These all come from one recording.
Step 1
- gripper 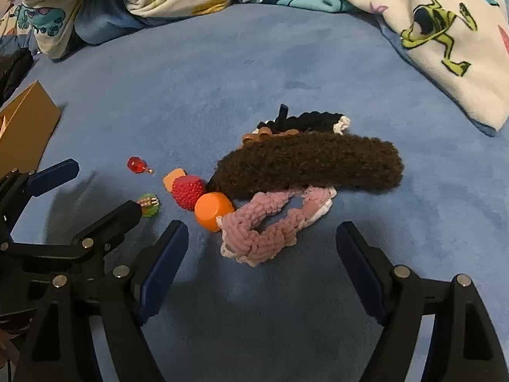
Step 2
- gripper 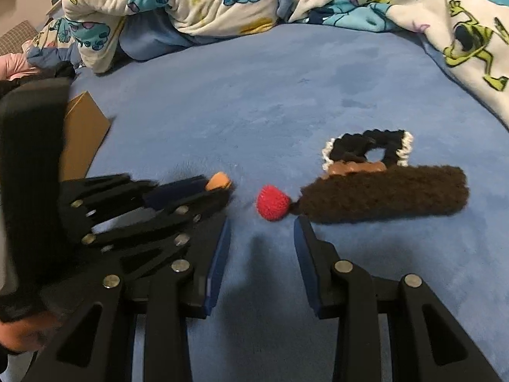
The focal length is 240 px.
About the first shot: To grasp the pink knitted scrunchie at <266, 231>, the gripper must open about 3.9cm.
